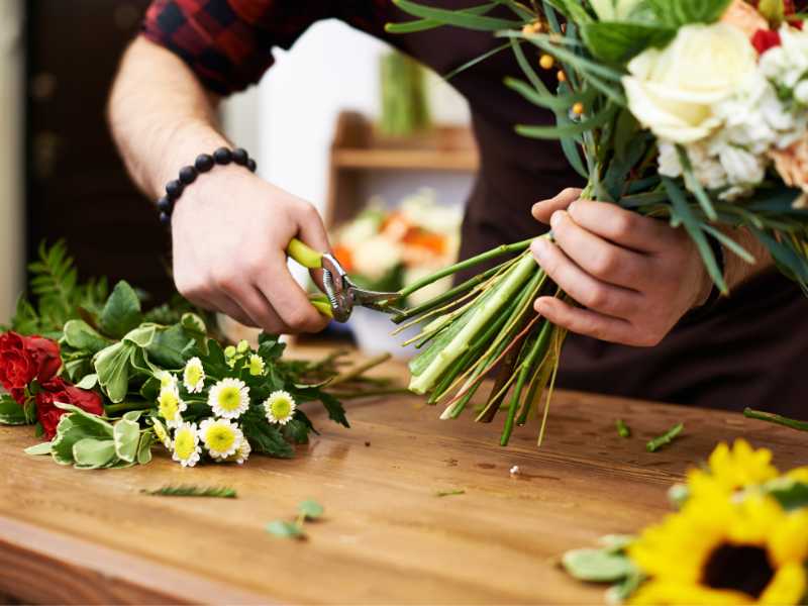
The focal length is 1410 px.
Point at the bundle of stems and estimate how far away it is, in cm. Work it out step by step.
Pixel: (488, 338)
Edge pixels: (492, 249), (500, 441)
Apparent span = sqrt((500 - 492)^2 + (441 - 249)^2) = 192 px
Physical span ≈ 14.0 cm
Depth = focal length * physical span / apparent span = 1410 * 14.0 / 192 = 102.8 cm
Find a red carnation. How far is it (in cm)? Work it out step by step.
Pixel: (63, 398)
Edge pixels: (36, 410), (97, 394)
Apparent span = sqrt((97 - 36)^2 + (410 - 394)^2) = 63 px
Physical span ≈ 4.6 cm
Depth = focal length * physical span / apparent span = 1410 * 4.6 / 63 = 103.0 cm
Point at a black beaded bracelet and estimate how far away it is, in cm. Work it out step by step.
Pixel: (195, 173)
Edge pixels: (158, 204), (242, 148)
Apparent span = sqrt((242 - 158)^2 + (204 - 148)^2) = 101 px
Physical span ≈ 8.2 cm
Depth = focal length * physical span / apparent span = 1410 * 8.2 / 101 = 114.5 cm
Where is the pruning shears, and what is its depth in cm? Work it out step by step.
Pixel: (339, 285)
Edge pixels: (287, 247), (398, 312)
Apparent span = sqrt((398 - 287)^2 + (312 - 247)^2) = 129 px
Physical span ≈ 9.8 cm
Depth = focal length * physical span / apparent span = 1410 * 9.8 / 129 = 107.1 cm
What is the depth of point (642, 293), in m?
0.98
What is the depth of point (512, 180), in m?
1.44
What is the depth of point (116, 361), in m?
1.03
